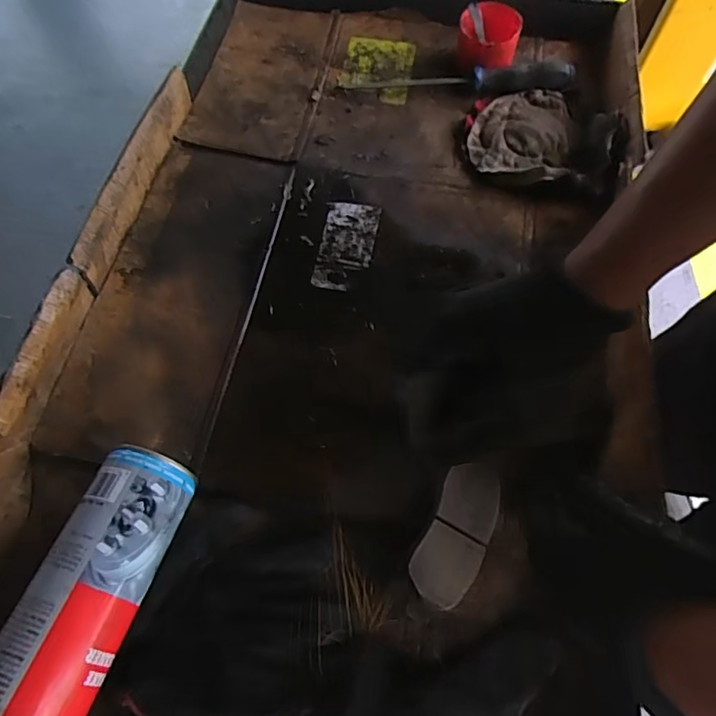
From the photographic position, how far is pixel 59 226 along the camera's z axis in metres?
1.498

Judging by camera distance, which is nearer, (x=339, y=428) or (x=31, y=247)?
(x=339, y=428)

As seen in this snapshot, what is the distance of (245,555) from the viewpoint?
363 millimetres

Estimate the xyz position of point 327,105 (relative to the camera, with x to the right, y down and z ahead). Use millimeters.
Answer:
(-34, -281, 575)

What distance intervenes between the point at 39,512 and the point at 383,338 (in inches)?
11.76

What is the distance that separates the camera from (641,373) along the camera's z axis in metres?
0.363

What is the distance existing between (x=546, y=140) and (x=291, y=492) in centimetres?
42.2

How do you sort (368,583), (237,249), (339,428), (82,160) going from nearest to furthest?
(368,583) < (339,428) < (237,249) < (82,160)

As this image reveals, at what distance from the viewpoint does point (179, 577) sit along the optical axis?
352 millimetres

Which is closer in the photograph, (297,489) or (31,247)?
(297,489)

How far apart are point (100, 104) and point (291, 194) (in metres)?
1.760

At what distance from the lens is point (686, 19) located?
118.5cm

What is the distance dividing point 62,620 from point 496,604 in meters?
0.273

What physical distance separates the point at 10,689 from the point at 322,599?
181mm

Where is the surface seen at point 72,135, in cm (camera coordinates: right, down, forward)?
(-97.0, -75.7, 175.6)

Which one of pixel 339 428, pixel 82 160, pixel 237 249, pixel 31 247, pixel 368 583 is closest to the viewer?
pixel 368 583

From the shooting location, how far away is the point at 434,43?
0.614 meters

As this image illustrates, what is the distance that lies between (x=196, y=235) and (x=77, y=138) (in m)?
1.619

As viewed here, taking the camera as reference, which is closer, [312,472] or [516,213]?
[312,472]

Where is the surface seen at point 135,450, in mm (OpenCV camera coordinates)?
(-151, 63, 351)

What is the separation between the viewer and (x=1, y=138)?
1616 millimetres

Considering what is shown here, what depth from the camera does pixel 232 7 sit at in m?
0.642

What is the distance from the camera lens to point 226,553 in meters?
0.361
